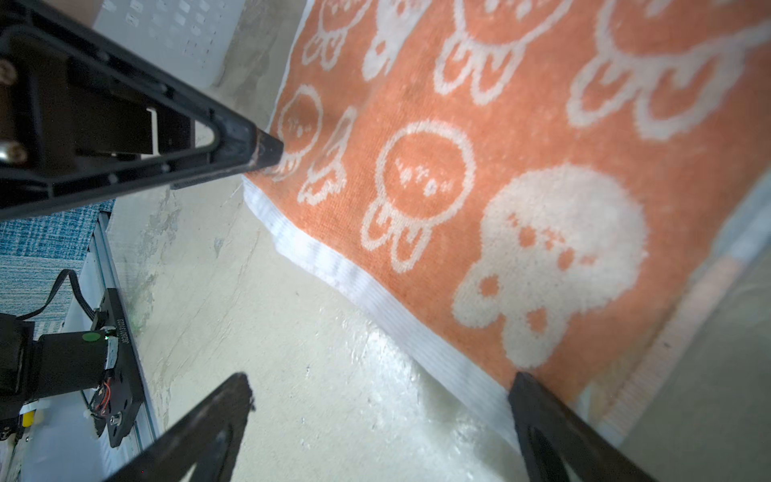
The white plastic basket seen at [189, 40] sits 24 cm from the camera.
